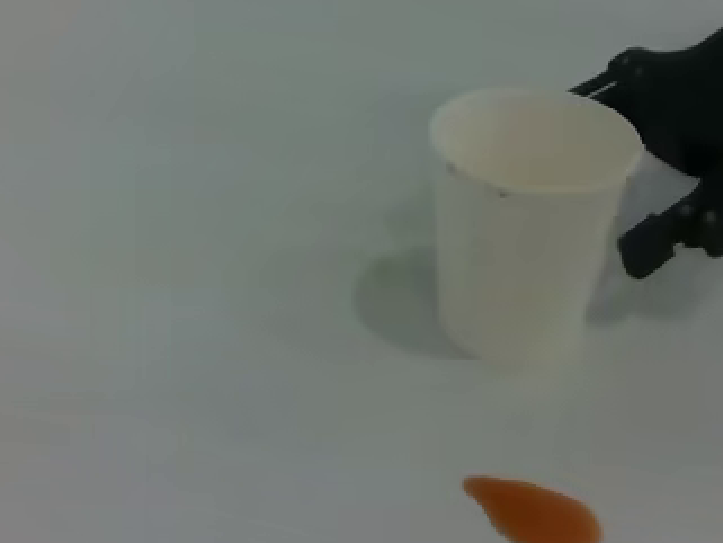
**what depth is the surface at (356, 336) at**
50.2 cm.

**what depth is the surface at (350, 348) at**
49.7 cm.

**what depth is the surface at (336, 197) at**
58.4 cm.

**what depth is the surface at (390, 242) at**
55.8 cm.

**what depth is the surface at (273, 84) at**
67.0 cm.

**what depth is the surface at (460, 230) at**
45.9 cm.

